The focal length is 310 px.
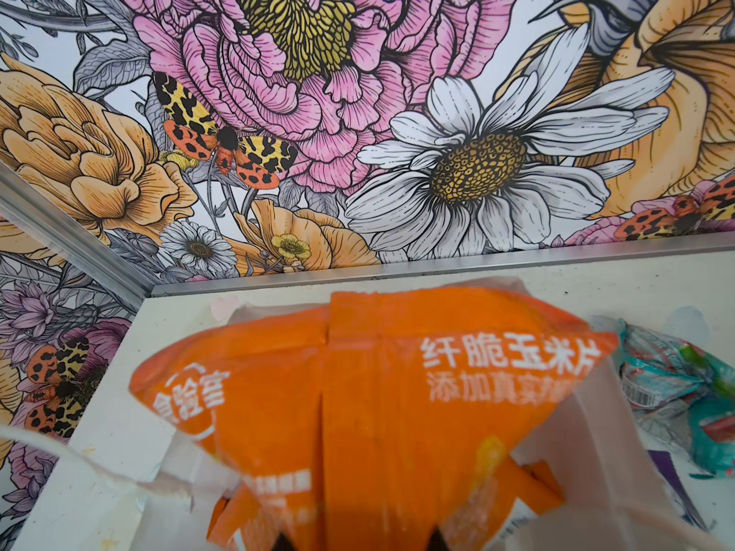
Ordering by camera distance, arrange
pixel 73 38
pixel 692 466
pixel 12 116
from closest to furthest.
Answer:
1. pixel 692 466
2. pixel 73 38
3. pixel 12 116

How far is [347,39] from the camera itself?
0.924 ft

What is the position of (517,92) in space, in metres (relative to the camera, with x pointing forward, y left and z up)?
(0.303, -0.139, 0.159)

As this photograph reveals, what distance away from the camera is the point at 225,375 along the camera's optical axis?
8.0 centimetres

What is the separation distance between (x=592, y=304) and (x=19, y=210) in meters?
0.79

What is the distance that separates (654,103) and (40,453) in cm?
87.3

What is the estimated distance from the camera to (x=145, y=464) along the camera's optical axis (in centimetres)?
38.5

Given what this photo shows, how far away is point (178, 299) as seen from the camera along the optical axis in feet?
1.81

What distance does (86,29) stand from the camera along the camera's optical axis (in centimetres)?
29.2

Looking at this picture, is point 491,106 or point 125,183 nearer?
point 491,106

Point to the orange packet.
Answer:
[355, 405]

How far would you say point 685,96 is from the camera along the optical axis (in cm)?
29.6

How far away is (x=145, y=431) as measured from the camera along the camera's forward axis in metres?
0.41

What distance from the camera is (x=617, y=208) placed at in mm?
392

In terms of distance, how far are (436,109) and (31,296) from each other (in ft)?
2.05

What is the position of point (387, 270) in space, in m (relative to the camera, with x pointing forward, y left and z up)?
(0.485, -0.030, 0.005)

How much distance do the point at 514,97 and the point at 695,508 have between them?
0.37 m

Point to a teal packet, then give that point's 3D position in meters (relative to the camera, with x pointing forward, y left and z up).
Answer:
(712, 419), at (0.241, -0.265, -0.103)

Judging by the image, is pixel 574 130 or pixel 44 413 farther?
pixel 44 413
